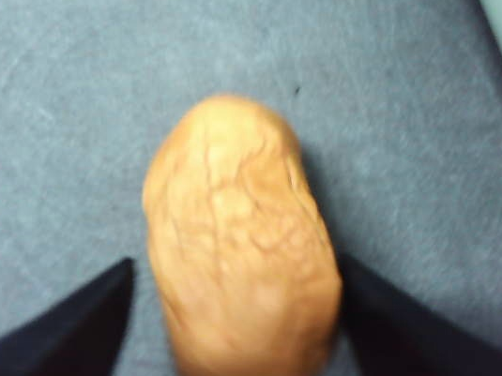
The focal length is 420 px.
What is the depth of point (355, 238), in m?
0.15
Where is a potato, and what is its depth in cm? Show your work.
Location: (240, 251)
Edges: (153, 269), (324, 226)
Size in the image = sqrt((324 - 153)^2 + (269 - 226)^2) = 176 px
Actual size: about 4.3 cm
Depth = focal length * actual size / size in the image = 420 * 4.3 / 176 = 10.3 cm
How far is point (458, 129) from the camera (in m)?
0.16
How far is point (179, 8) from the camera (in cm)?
18.0
